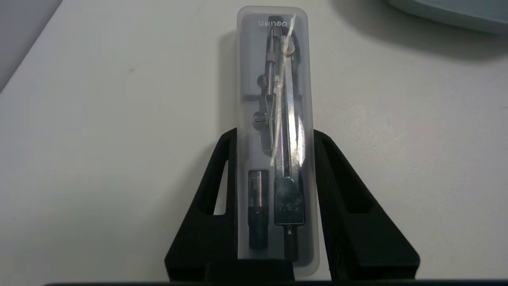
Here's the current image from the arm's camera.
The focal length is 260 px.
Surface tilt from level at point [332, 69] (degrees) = 0
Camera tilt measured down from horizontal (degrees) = 79
